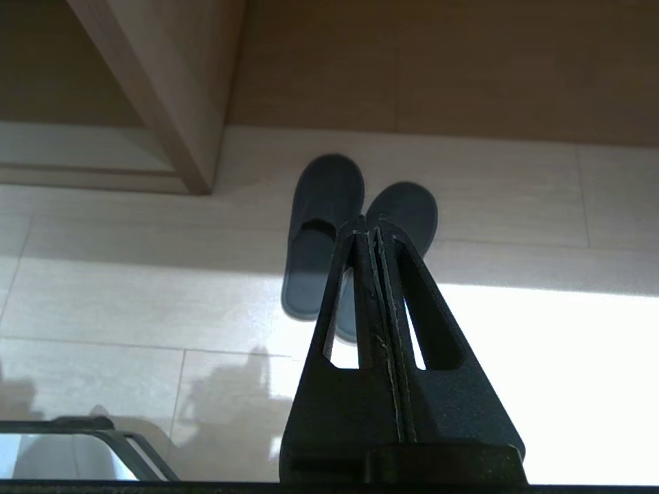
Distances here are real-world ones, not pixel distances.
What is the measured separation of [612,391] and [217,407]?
564 millimetres

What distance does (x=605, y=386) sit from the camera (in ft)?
2.052

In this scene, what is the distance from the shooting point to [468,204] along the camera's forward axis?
718 mm

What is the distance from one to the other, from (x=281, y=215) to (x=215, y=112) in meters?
0.194

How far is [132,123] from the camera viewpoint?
692mm

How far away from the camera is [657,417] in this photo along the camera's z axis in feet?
2.006

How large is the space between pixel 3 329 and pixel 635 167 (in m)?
1.038

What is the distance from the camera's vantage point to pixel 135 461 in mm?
396

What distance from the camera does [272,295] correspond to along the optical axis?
679 mm

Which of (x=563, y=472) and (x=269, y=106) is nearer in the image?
(x=563, y=472)

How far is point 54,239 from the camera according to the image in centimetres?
71.4

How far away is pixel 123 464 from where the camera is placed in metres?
0.381

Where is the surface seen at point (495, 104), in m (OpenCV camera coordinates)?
(0.292, -0.251, 0.774)

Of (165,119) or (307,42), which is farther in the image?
(307,42)

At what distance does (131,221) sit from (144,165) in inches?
4.17

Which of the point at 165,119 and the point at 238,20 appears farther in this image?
the point at 238,20

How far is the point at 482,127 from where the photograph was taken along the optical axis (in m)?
0.761

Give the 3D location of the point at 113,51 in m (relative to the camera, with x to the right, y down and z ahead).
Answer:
(-0.211, -0.192, 0.435)

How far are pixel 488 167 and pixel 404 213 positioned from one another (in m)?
0.183

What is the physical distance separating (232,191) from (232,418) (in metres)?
0.351

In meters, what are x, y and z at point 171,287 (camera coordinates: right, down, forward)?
(-0.241, 0.062, 0.685)
